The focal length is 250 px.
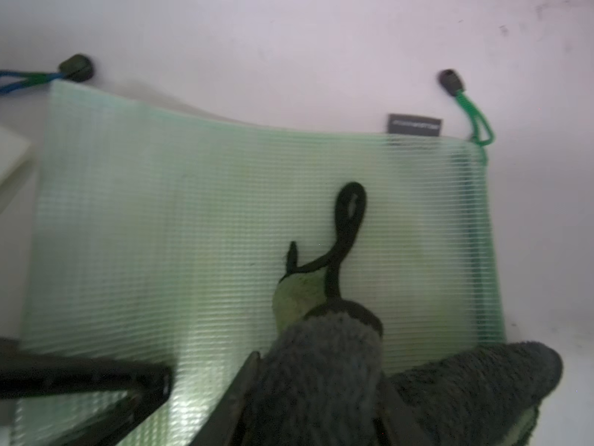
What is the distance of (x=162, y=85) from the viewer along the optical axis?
155 mm

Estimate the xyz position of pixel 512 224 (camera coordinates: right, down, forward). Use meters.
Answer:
(0.143, 0.001, 0.162)

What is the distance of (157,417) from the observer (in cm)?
12.4

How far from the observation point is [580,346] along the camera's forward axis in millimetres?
154

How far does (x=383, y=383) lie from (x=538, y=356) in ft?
0.351

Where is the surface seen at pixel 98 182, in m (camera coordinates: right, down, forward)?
(-0.106, -0.020, 0.136)

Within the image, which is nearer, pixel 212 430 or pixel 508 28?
pixel 212 430

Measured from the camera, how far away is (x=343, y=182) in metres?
0.153

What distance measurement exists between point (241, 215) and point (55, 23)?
0.161 m

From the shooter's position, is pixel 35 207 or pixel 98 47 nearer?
pixel 35 207

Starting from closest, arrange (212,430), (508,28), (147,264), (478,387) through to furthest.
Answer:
(212,430) → (478,387) → (147,264) → (508,28)

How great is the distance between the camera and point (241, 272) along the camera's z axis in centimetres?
13.7

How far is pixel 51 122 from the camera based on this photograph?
0.141 m

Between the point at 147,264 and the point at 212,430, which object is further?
the point at 147,264

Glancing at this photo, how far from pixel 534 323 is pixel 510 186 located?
84 millimetres

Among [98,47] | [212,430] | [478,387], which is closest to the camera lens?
[212,430]

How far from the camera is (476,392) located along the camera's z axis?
10.9 centimetres

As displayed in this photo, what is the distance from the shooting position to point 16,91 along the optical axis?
14.6 cm

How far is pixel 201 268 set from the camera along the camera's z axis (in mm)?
135

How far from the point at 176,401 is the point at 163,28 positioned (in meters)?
0.205

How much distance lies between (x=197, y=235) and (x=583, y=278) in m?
0.248

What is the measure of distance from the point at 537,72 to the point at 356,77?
0.145 metres

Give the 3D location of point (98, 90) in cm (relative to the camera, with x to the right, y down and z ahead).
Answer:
(-11.5, -7.1, 14.7)
